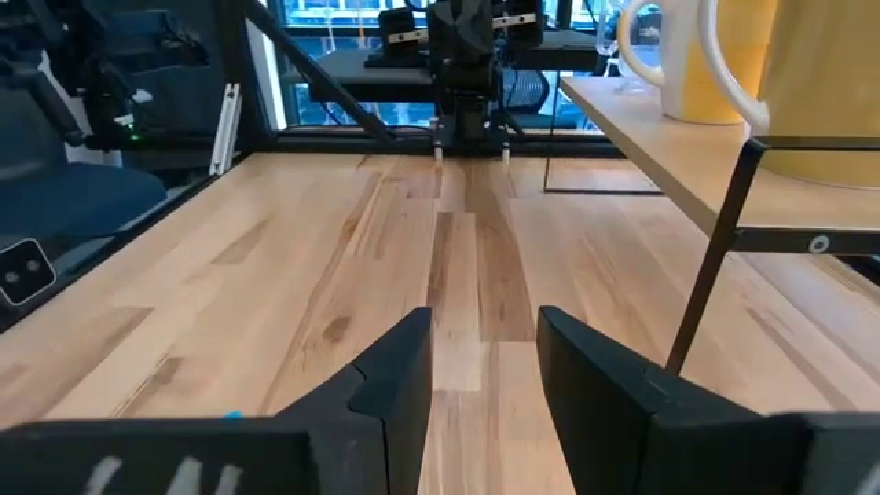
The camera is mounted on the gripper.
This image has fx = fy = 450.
Prompt: Which way is the mug at (695, 103) from the hand, and how far along each of the hand's axes?
Response: right by 0.169 metres, up by 0.041 metres and forward by 0.243 metres

Prompt: I need to center on the handle at (752, 109). Shift left or right?
Response: right

Prompt: How far should I advance the hand so its fingertips are level with the handle at (752, 109)?
Response: 0.144 metres

